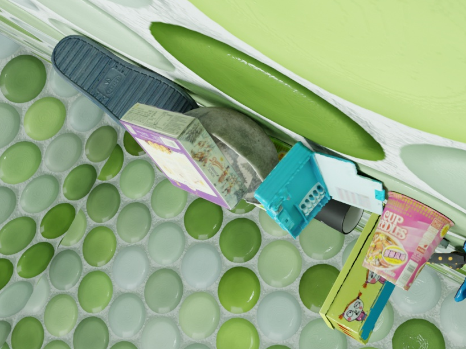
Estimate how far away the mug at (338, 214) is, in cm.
102.2
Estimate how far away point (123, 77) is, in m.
0.80
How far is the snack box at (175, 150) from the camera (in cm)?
72.8
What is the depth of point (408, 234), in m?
0.66
